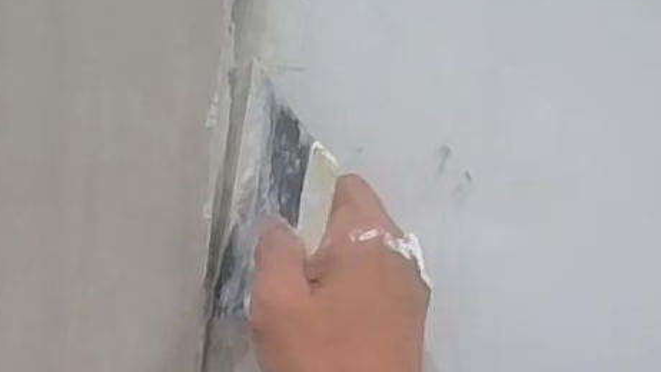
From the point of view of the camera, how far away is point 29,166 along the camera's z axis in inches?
16.87

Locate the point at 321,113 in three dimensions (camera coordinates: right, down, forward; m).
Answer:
(-0.005, -0.039, 0.457)

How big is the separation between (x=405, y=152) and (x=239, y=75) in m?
0.100

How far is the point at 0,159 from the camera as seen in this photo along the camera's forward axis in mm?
428

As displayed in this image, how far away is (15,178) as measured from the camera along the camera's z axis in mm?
429

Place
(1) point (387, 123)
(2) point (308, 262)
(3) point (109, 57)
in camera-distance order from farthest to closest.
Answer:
(1) point (387, 123) > (3) point (109, 57) > (2) point (308, 262)

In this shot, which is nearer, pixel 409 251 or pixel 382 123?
pixel 409 251

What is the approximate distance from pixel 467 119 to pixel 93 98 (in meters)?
0.201

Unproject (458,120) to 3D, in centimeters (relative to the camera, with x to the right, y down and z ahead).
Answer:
(7.0, -3.5, 46.2)

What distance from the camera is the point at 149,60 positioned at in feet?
1.378

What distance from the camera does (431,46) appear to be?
1.483ft

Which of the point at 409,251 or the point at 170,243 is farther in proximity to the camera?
the point at 170,243

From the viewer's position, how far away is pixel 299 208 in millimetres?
401

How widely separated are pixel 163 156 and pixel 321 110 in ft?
0.293

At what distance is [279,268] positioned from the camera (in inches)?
14.85

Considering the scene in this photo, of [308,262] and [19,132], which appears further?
[19,132]

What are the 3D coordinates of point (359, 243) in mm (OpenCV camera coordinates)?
(13, 25, 364)

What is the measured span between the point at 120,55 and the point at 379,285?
177 mm

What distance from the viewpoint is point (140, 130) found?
0.428m

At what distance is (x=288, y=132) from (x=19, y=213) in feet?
0.498

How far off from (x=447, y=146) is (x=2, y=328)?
0.864 ft

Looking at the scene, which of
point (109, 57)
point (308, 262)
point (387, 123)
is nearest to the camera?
point (308, 262)

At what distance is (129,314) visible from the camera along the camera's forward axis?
450 mm
